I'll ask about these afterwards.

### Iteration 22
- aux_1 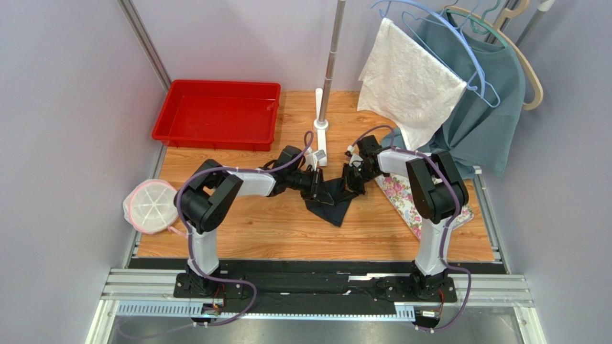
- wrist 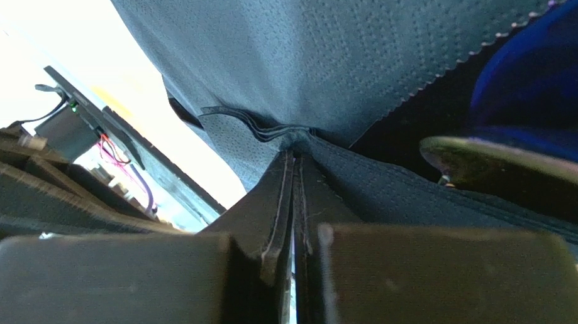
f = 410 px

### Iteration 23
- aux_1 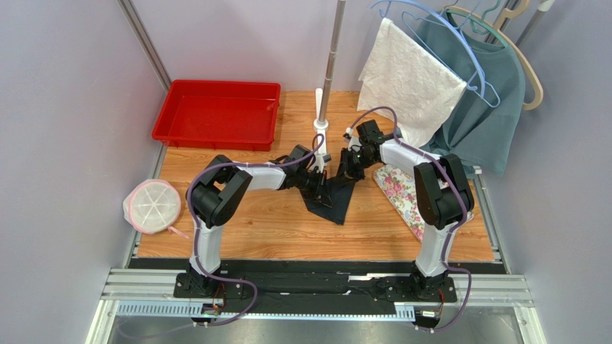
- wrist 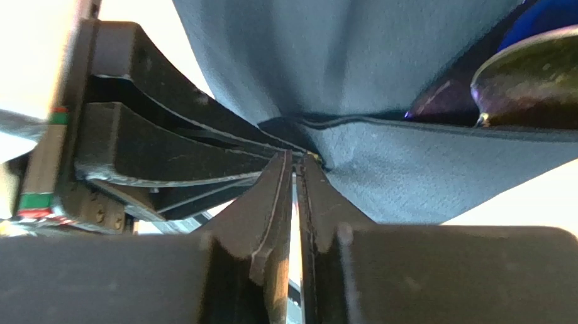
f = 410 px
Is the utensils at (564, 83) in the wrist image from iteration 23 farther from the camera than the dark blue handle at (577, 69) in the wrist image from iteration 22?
yes
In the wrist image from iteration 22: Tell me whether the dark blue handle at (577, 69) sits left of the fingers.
no
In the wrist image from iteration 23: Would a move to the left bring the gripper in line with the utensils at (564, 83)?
no
